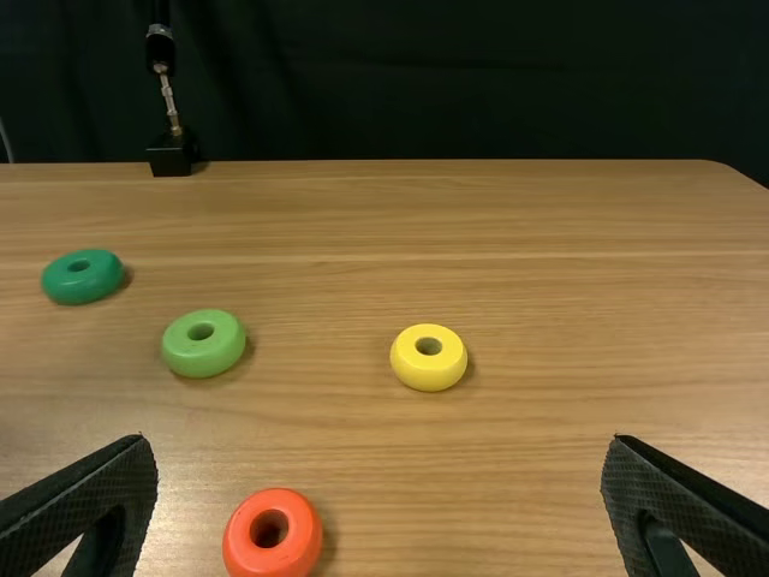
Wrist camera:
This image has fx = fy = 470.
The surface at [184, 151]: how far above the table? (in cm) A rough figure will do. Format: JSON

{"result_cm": 3}

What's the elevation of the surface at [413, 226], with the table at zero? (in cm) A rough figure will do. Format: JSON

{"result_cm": 0}

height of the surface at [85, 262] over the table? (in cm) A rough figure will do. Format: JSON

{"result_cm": 2}

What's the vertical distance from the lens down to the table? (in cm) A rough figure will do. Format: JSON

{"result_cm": 23}

